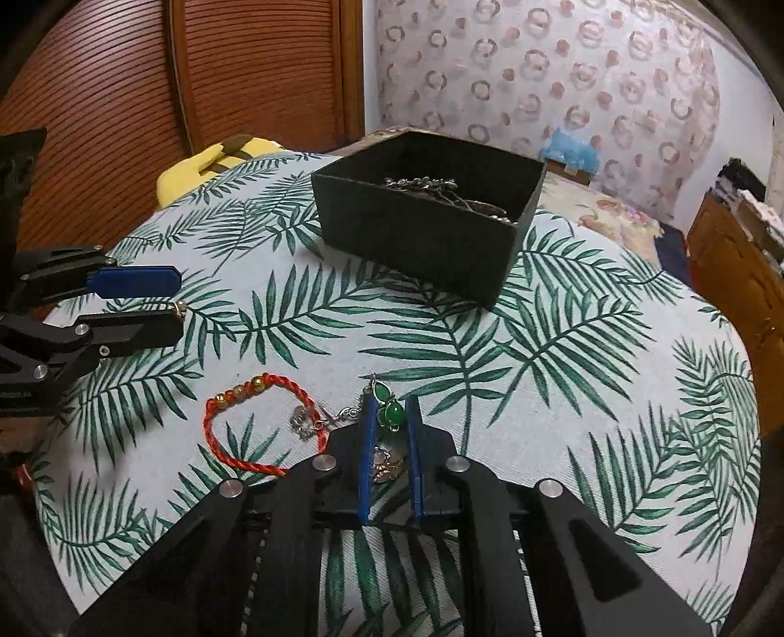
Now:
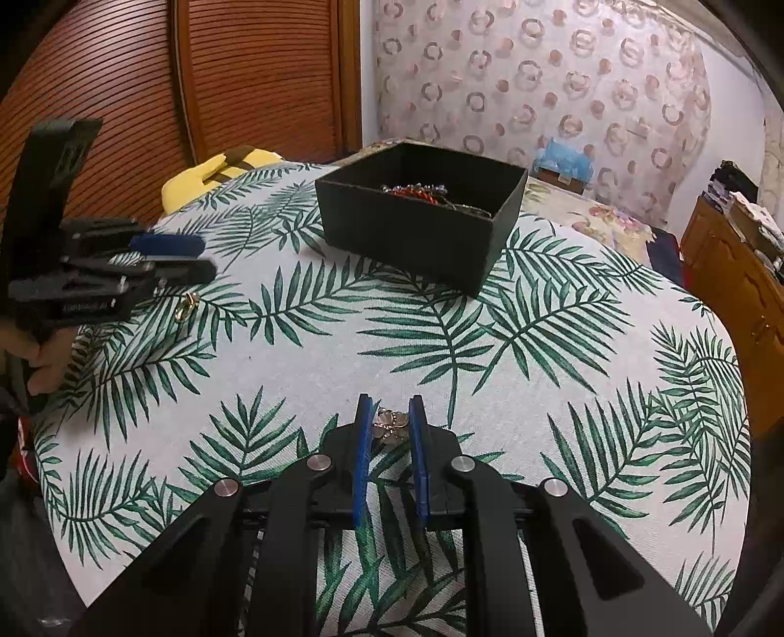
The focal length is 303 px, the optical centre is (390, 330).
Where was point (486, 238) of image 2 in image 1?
[507, 244]
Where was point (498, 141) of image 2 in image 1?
[503, 131]
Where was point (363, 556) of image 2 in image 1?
[366, 603]
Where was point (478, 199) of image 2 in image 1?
[492, 195]
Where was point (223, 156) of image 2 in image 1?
[220, 145]
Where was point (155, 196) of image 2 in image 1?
[149, 189]
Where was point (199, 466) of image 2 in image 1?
[189, 501]
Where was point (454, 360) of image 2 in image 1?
[469, 386]
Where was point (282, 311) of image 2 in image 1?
[275, 324]
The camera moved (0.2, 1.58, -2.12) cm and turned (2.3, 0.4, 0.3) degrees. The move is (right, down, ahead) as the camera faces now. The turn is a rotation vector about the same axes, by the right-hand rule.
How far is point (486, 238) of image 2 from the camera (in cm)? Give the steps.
Match in image 1: (507, 244)
Lens distortion: too large to triangulate
Estimated depth ≈ 15.5 cm
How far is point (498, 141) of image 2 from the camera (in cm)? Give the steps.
Match in image 1: (503, 131)
Lens distortion: too large to triangulate
Estimated depth ≈ 163.9 cm
